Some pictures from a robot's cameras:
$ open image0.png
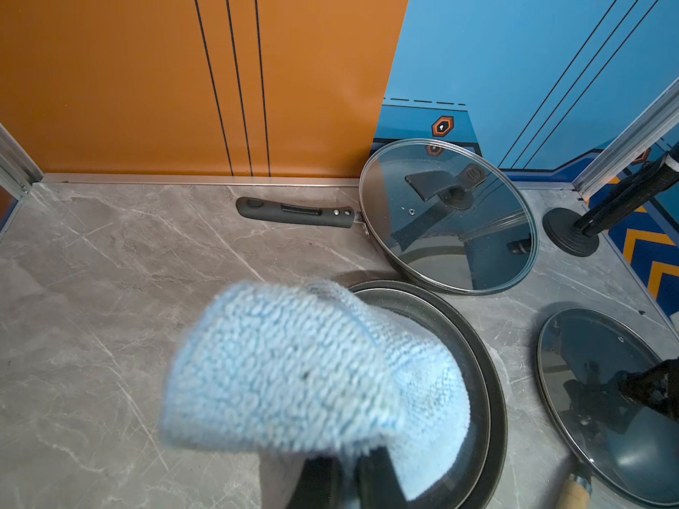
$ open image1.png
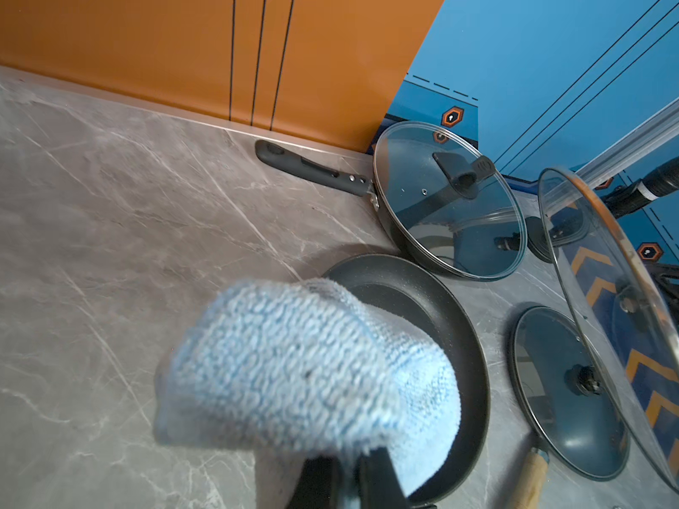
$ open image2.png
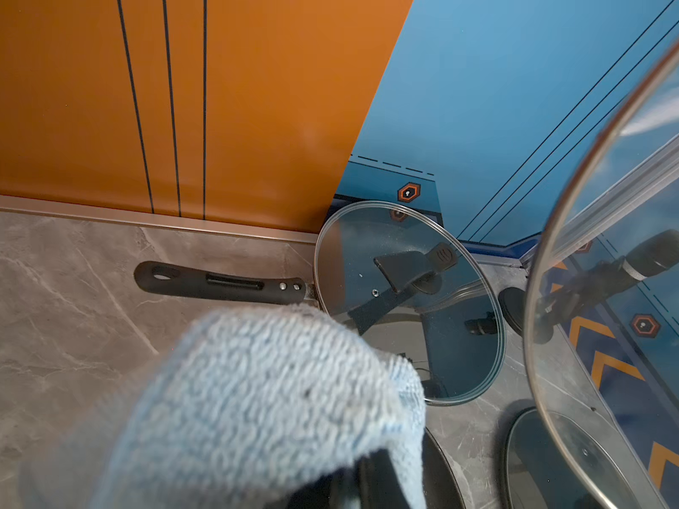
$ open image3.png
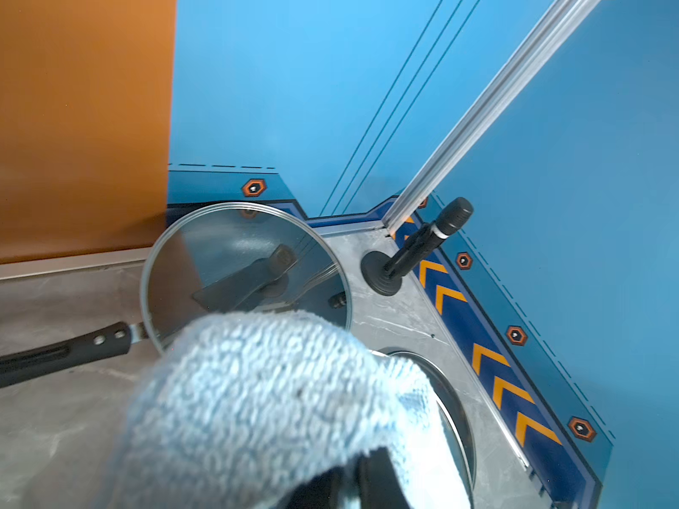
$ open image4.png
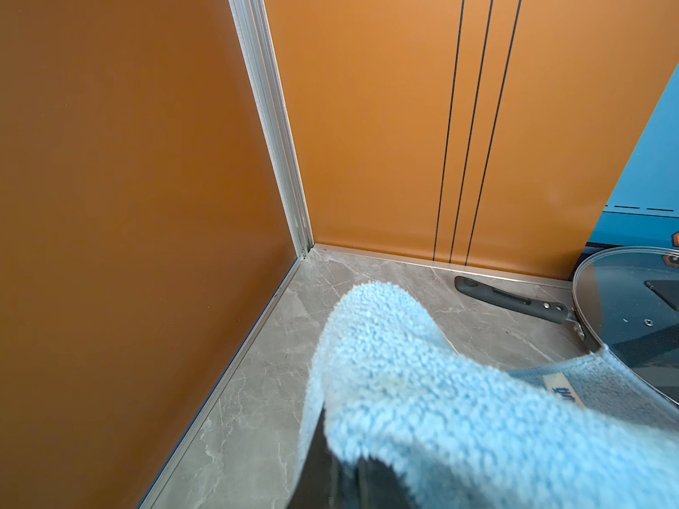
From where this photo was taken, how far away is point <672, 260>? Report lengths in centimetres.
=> ~47.5 cm.
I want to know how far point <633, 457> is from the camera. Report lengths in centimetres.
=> ~6.0 cm.
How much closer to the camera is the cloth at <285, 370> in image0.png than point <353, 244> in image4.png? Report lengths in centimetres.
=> 67.4 cm.
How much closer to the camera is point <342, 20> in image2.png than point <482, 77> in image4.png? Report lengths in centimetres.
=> 13.1 cm.
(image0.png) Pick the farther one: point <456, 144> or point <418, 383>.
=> Point <456, 144>.
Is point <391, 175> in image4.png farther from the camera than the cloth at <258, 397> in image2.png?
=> Yes.
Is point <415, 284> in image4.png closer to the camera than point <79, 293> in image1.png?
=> No.
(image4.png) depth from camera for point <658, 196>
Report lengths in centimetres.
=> ~44.8 cm.
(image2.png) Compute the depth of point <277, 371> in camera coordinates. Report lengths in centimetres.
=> ~6.7 cm.
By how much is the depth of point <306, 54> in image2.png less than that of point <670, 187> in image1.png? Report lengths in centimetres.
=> 11.2 cm.
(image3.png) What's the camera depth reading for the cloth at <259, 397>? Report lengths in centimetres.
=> ~6.6 cm.
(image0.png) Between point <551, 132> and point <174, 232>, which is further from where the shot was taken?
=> Point <551, 132>.
